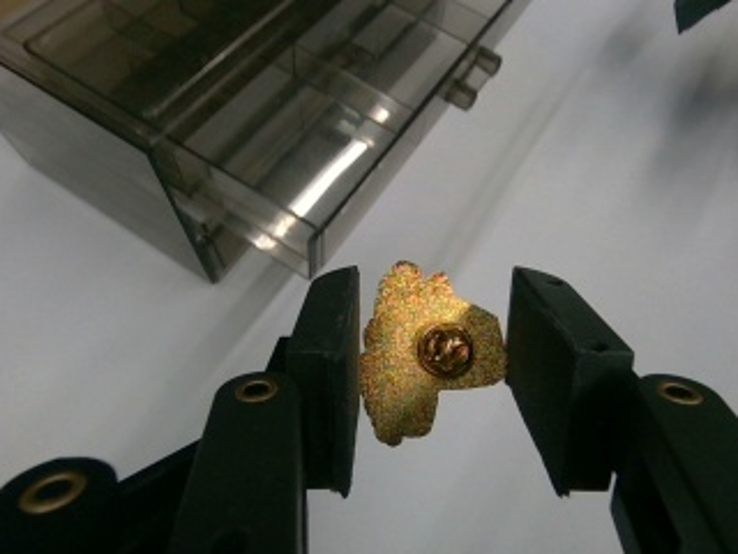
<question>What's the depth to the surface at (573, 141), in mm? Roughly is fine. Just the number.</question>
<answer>316</answer>
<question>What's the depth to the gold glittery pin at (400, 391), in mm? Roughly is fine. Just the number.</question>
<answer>88</answer>
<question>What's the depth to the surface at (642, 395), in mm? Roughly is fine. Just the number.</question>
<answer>65</answer>
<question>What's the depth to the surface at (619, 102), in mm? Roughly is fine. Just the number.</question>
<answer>334</answer>
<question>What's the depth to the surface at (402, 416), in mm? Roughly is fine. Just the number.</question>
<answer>87</answer>
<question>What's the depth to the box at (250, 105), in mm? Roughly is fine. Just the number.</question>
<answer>201</answer>
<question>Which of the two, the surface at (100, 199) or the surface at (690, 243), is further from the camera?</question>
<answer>surface at (690, 243)</answer>
